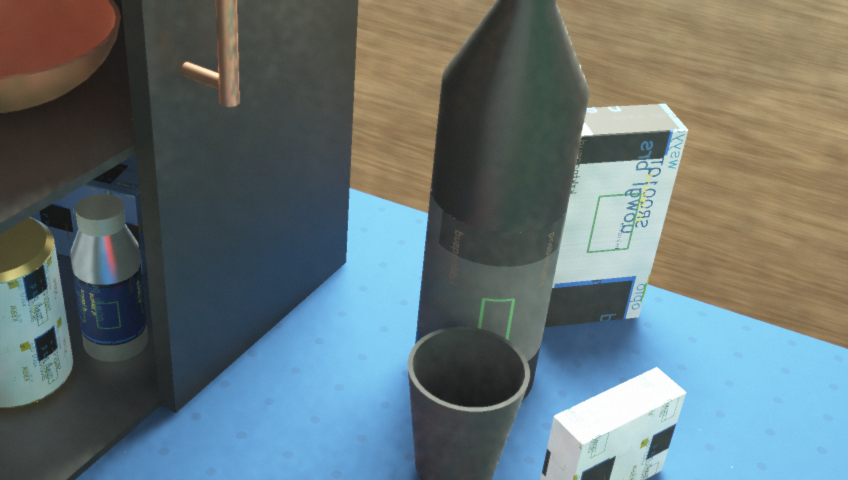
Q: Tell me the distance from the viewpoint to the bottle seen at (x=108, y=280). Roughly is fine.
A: Around 68 centimetres.
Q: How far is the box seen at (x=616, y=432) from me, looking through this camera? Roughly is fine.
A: Around 62 centimetres.
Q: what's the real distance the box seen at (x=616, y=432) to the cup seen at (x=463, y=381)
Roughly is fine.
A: Around 11 centimetres.
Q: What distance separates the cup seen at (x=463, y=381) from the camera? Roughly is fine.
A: Around 68 centimetres.
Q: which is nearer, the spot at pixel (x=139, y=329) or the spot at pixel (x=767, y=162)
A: The spot at pixel (x=139, y=329).
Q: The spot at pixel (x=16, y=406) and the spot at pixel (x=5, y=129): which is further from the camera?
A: The spot at pixel (x=16, y=406).
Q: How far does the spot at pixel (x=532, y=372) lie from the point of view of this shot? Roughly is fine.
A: Around 73 centimetres.
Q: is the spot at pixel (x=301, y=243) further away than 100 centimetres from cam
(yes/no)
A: No.
